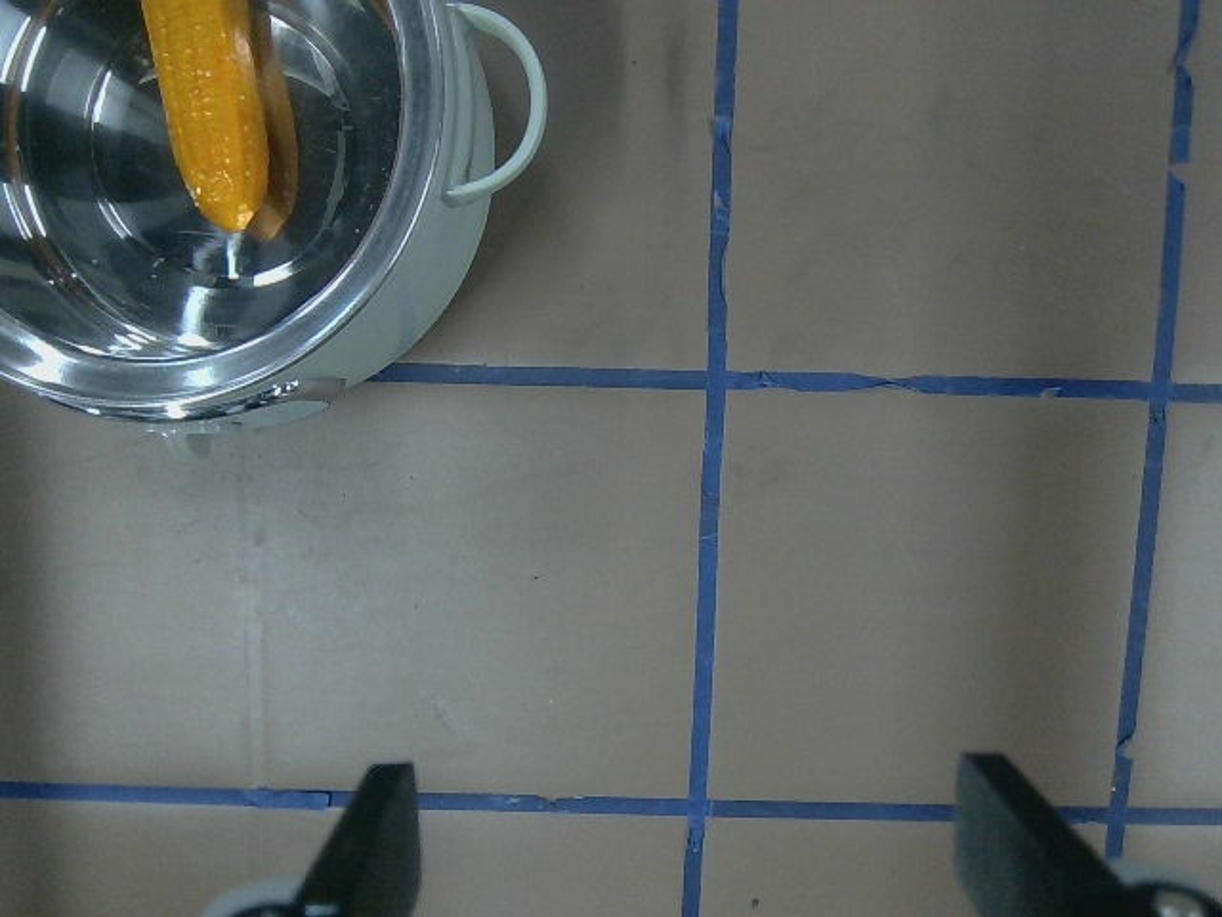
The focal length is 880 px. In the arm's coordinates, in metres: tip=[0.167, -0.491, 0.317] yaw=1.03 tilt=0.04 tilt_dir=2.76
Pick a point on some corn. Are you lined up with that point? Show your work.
Corn: pixel (197, 37)
Where the gripper would land: (644, 537)
Error right in the image ≈ -0.184 m
Error up in the image ≈ 0.225 m
Image right, in the arm's axes = (cos(yaw), sin(yaw)) = (cos(1.03), sin(1.03)) = (0.515, 0.857)
Image up, in the arm's axes = (-sin(yaw), cos(yaw)) = (-0.857, 0.515)
Move = error right · image right + error up · image up = -0.184 · (0.515, 0.857) + 0.225 · (-0.857, 0.515) = (-0.288, -0.042) m
New position = tip + move = (0.167, -0.491) + (-0.288, -0.042) = (-0.121, -0.533) m
Distance to move = √((-0.288)² + (-0.042)²) = 0.291 m
Lined up (within 0.02 m)? 0.291 ≥ 0.02, so no
